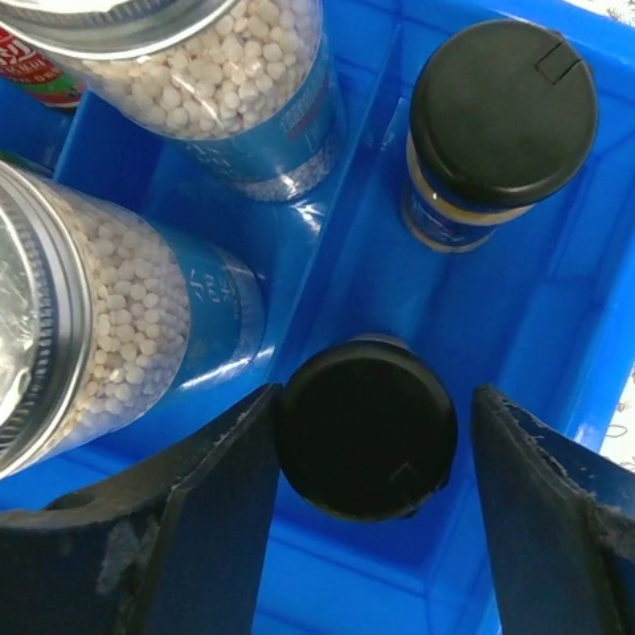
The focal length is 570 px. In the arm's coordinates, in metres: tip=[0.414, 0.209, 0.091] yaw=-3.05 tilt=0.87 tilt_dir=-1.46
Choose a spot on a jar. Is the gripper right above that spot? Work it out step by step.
Jar: pixel (20, 310)
Going straight down, the gripper lands at: (375, 394)
Gap right in the picture ≈ -0.047 m
Gap up in the picture ≈ 0.020 m
Picture right, in the arm's axes = (cos(yaw), sin(yaw)) = (cos(-3.05), sin(-3.05)) = (-0.996, -0.091)
Picture up, in the arm's axes = (-sin(yaw), cos(yaw)) = (0.091, -0.996)
Move = gap right × picture right + gap up × picture up = -0.047 × (-0.996, -0.091) + 0.020 × (0.091, -0.996) = (0.049, -0.016) m
Target = tip + move = (0.414, 0.209) + (0.049, -0.016) = (0.463, 0.193) m
Distance to move = √(0.049² + (-0.016)²) = 0.052 m
Lined up (within 0.02 m)? 0.052 ≥ 0.02, so no
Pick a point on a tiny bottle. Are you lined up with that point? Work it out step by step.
Tiny bottle: pixel (8, 52)
Going straight down, the gripper lands at: (375, 394)
Gap right in the picture ≈ -0.109 m
Gap up in the picture ≈ 0.099 m
Picture right, in the arm's axes = (cos(yaw), sin(yaw)) = (cos(-3.05), sin(-3.05)) = (-0.996, -0.091)
Picture up, in the arm's axes = (-sin(yaw), cos(yaw)) = (0.091, -0.996)
Move = gap right × picture right + gap up × picture up = -0.109 × (-0.996, -0.091) + 0.099 × (0.091, -0.996) = (0.118, -0.089) m
Target = tip + move = (0.414, 0.209) + (0.118, -0.089) = (0.532, 0.120) m
Distance to move = √(0.118² + (-0.089)²) = 0.148 m
Lined up (within 0.02 m)? 0.148 ≥ 0.02, so no
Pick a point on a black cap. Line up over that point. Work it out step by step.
Black cap: pixel (503, 95)
Going straight down, the gripper lands at: (375, 394)
Gap right in the picture ≈ 0.029 m
Gap up in the picture ≈ 0.067 m
Picture right, in the arm's axes = (cos(yaw), sin(yaw)) = (cos(-3.05), sin(-3.05)) = (-0.996, -0.091)
Picture up, in the arm's axes = (-sin(yaw), cos(yaw)) = (0.091, -0.996)
Move = gap right × picture right + gap up × picture up = 0.029 × (-0.996, -0.091) + 0.067 × (0.091, -0.996) = (-0.023, -0.069) m
Target = tip + move = (0.414, 0.209) + (-0.023, -0.069) = (0.391, 0.140) m
Distance to move = √((-0.023)² + (-0.069)²) = 0.073 m
Already lined up (within 0.02 m)? 0.073 ≥ 0.02, so no
